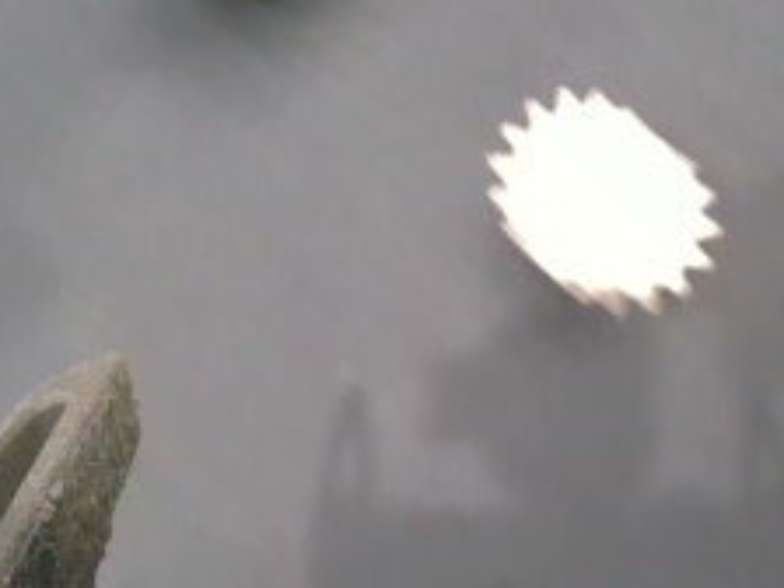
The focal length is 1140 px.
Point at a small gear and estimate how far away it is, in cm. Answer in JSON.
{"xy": [603, 197], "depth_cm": 27.2}
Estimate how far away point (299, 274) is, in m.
0.305
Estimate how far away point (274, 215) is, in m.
0.304
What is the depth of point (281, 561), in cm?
31.3
